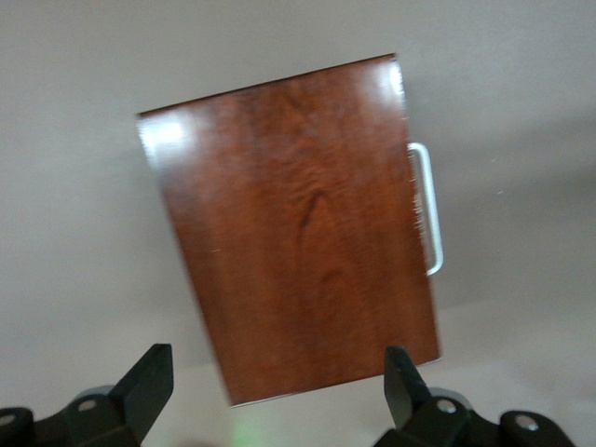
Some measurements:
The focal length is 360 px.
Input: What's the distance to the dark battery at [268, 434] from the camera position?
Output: No dark battery visible.
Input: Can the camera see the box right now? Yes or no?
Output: Yes.
